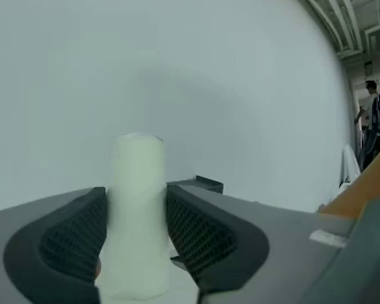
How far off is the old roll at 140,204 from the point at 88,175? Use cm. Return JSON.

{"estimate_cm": 22.8}

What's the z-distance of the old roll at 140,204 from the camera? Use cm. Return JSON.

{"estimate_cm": 11.7}

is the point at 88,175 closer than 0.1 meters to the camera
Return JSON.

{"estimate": false}

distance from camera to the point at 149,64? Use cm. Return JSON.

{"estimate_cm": 34.3}

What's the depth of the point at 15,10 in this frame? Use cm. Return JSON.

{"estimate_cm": 14.1}

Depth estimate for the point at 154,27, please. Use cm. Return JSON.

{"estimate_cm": 34.4}

